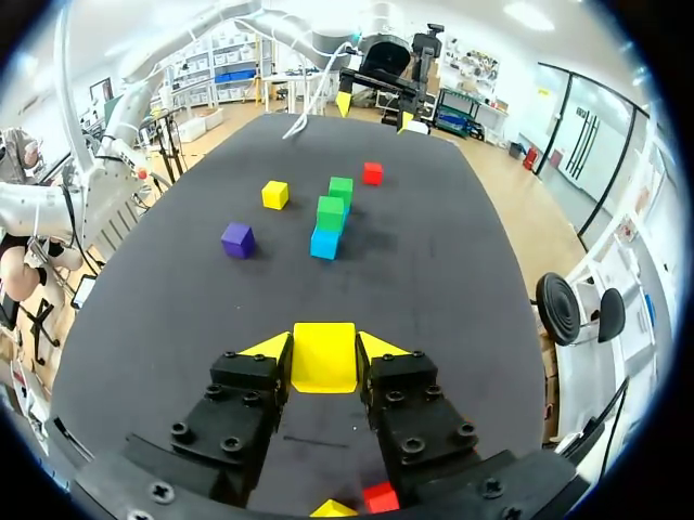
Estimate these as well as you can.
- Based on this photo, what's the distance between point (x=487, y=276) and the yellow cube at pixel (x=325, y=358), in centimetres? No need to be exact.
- 30 cm
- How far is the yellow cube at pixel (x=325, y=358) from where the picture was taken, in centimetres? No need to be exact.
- 10 cm
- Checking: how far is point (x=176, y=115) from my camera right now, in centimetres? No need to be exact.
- 331 cm
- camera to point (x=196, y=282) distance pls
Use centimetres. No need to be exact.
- 25 cm
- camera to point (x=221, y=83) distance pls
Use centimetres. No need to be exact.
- 326 cm
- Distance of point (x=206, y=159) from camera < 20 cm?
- No
